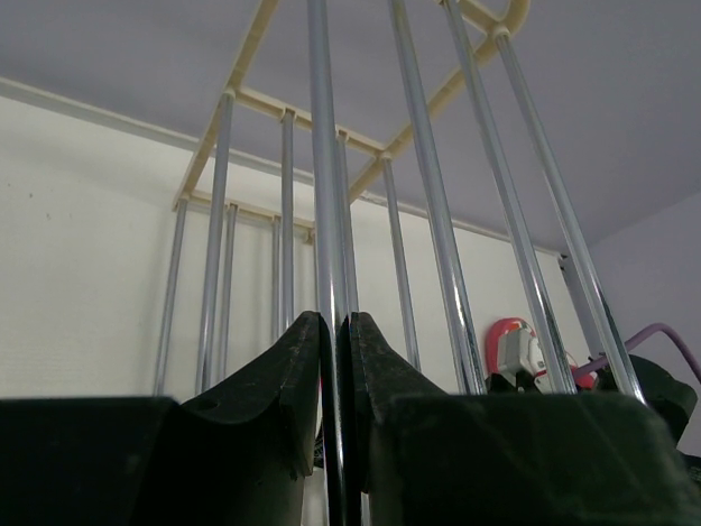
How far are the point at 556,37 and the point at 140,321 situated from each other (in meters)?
0.542

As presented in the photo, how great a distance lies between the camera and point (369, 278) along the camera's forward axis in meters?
0.633

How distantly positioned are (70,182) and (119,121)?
0.330ft

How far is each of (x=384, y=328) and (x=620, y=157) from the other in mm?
465

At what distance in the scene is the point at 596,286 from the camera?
18.7 centimetres

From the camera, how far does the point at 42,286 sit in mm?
407

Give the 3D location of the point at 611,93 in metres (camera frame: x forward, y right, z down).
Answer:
(0.567, 0.340, -0.220)

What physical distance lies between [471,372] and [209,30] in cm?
44.1

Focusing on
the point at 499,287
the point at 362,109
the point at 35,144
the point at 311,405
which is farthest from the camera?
the point at 499,287

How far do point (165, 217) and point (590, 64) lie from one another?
535 millimetres

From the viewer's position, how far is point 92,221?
45.8cm

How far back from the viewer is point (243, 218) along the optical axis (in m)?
0.569

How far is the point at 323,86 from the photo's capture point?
0.582ft

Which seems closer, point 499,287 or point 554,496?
point 554,496

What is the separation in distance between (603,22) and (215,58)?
424 mm

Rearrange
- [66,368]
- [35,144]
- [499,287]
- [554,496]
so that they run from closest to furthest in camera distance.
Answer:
[554,496] < [66,368] < [35,144] < [499,287]

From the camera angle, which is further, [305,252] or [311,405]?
[305,252]

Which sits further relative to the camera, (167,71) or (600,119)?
(600,119)

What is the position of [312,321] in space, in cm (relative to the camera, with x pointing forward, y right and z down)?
(12.9, -1.1, 1.7)

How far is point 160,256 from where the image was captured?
1.577 feet

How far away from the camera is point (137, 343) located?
16.86 inches

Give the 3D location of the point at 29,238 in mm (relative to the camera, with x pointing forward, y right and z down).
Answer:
(420, -309, -24)

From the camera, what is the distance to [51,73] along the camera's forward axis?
1.548 feet
